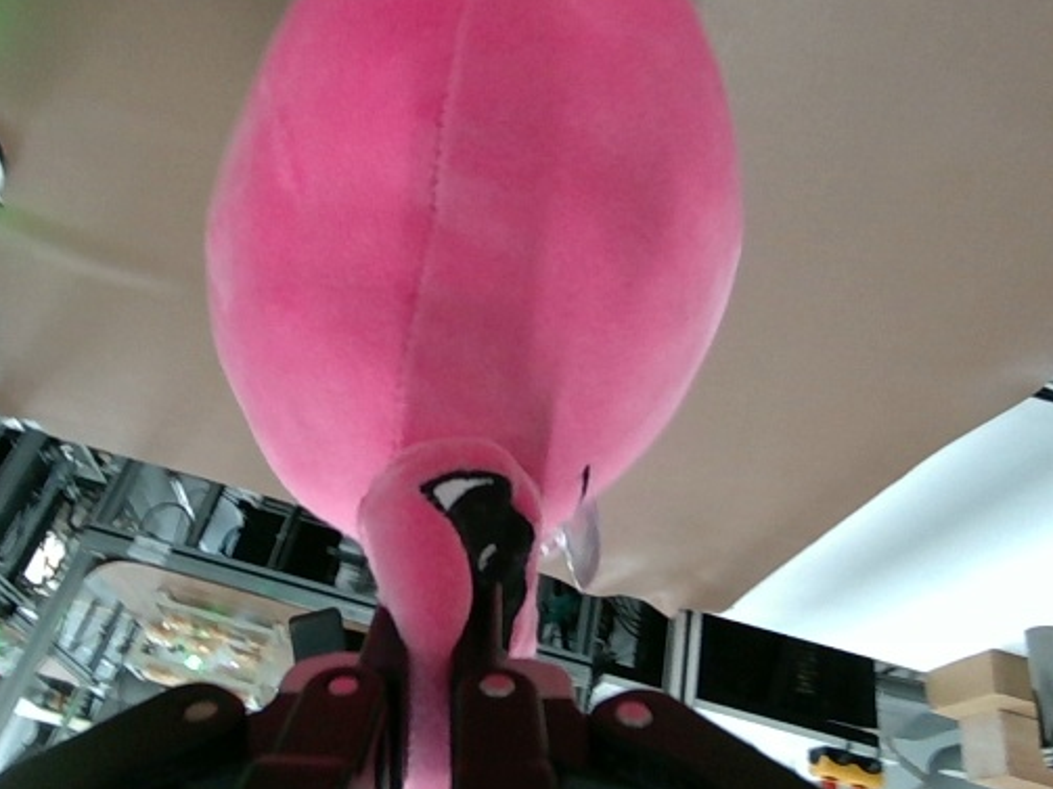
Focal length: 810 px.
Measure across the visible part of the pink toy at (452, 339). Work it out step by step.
Actual span ≈ 11.5 cm
Edge pixels: (215, 204), (644, 449)
Span in pixels = sqrt((644 - 215)^2 + (449 - 204)^2) = 494 px
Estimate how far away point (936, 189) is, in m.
0.56
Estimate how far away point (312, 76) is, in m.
0.18
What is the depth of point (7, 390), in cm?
120.5
